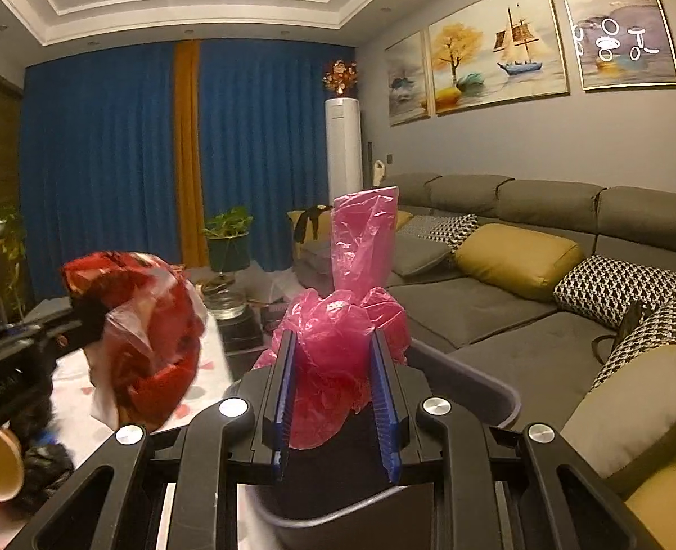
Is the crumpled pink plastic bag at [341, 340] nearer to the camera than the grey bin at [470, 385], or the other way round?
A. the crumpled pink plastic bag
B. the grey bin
A
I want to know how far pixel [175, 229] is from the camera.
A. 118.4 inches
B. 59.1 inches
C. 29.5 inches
A
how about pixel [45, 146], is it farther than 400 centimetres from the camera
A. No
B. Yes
A
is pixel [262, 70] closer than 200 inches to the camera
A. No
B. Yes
B
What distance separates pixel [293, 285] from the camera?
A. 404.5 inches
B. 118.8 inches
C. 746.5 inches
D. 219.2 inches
B
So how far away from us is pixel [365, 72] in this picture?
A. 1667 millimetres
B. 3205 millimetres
B
